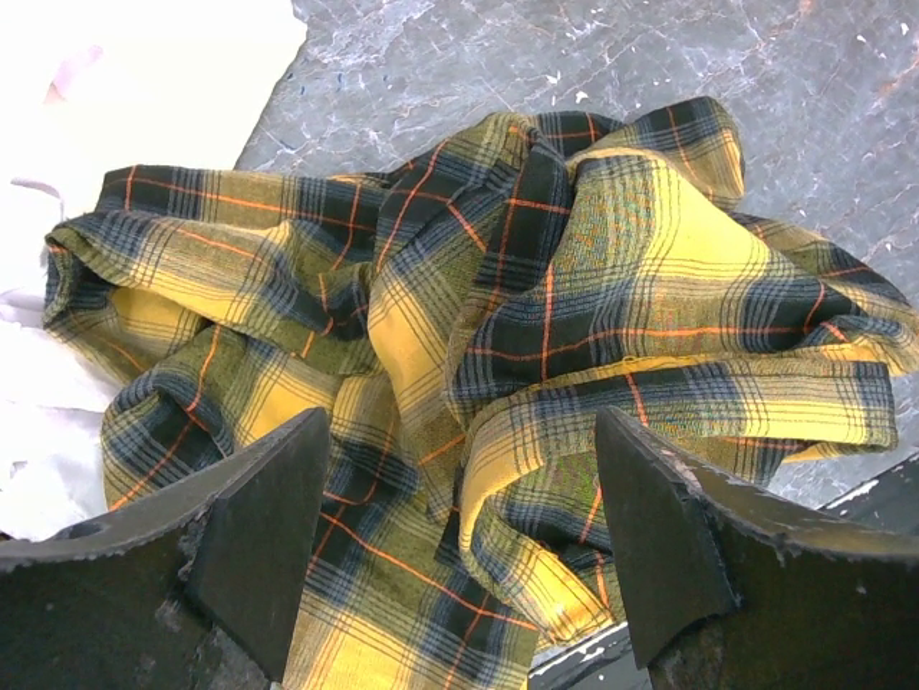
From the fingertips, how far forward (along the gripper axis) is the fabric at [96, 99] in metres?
0.264 m
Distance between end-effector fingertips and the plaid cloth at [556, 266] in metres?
0.078 m
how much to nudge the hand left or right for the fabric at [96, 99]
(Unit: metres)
0.230 m left
